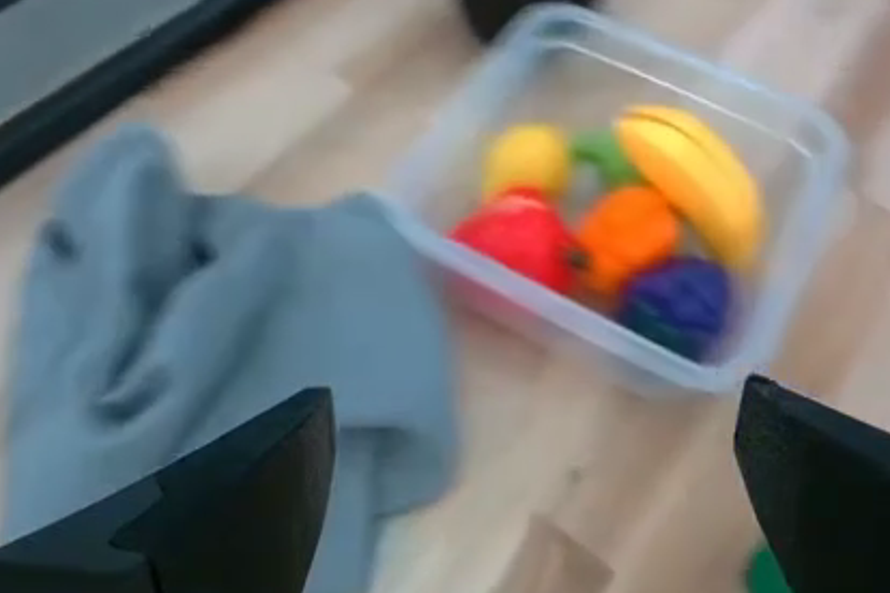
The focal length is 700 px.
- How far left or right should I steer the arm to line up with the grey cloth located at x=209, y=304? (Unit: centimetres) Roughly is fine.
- Left 11 centimetres
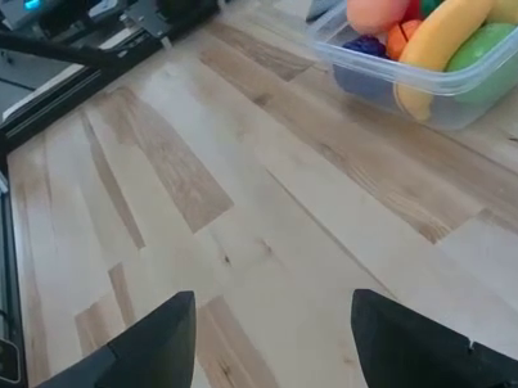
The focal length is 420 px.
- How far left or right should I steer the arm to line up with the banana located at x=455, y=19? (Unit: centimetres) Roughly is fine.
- Right 15 centimetres
